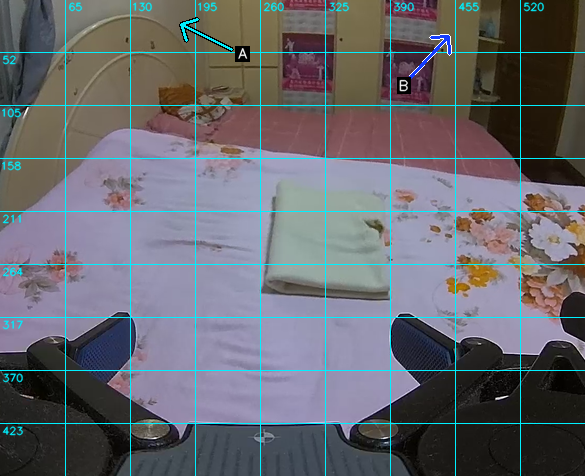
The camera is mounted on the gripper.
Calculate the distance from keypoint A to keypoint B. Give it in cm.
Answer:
191.8 cm
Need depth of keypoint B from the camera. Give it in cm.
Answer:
245.3 cm
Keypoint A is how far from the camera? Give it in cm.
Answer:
223.0 cm
